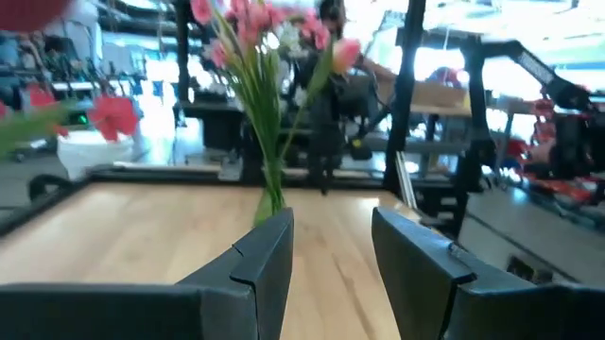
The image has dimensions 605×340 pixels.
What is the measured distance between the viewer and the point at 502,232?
2819mm

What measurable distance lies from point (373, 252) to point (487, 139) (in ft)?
1.763

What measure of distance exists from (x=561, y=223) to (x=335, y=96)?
12.143 feet

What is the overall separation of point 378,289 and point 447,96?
251.0 cm

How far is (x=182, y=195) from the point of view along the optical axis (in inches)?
26.40

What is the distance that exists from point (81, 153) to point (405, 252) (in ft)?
8.732

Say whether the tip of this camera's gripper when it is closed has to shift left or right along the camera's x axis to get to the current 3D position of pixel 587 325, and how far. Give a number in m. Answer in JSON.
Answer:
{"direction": "right", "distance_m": 0.023}

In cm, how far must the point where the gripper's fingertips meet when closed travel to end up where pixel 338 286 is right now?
32.5

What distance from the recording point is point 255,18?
0.412m

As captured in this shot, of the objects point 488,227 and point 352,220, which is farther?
point 488,227

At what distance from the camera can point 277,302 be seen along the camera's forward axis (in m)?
0.080

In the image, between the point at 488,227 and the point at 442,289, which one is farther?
the point at 488,227

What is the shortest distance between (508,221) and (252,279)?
145.45 inches

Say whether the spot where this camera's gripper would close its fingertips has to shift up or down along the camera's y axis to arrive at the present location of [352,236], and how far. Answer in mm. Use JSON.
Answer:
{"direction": "down", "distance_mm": 94}

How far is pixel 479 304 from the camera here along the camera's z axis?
5.1 centimetres

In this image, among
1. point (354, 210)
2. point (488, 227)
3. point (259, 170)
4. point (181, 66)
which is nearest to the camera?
point (354, 210)

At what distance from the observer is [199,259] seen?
440 mm

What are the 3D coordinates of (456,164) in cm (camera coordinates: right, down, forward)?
(43.5, -2.4, 87.7)

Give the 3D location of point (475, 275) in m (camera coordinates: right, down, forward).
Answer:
(0.034, 0.021, 0.061)

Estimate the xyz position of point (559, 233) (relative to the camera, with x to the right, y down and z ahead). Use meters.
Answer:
(2.429, 0.580, 2.893)

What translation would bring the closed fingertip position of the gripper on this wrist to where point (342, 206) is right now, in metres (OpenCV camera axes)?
(0.073, 0.055, 0.570)

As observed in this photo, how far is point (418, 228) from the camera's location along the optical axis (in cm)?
8.7

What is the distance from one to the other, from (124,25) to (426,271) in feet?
15.200

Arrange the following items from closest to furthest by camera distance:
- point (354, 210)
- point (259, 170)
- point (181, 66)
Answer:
point (354, 210), point (259, 170), point (181, 66)

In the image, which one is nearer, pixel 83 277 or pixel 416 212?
pixel 83 277

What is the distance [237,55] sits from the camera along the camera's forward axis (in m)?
0.423

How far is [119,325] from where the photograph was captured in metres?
0.037
